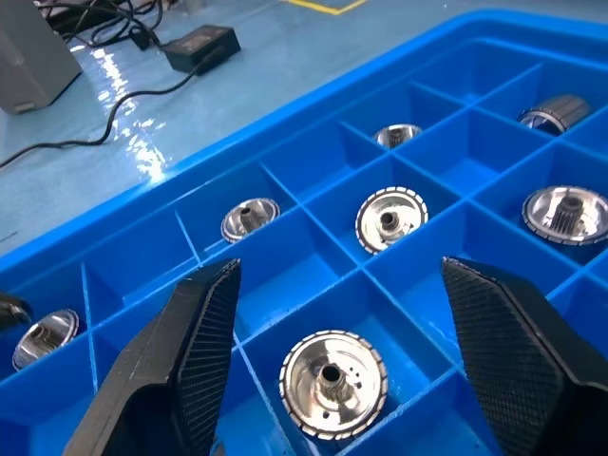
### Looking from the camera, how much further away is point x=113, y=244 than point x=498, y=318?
Estimated 12.2 cm.

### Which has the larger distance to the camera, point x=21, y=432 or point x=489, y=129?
Point x=489, y=129 is the farther one.

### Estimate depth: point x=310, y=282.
Roughly 19.4 cm from the viewpoint.

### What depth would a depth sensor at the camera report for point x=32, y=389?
Approximately 16.1 cm.

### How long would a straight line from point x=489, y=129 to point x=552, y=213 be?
Best guess: 6.6 cm.

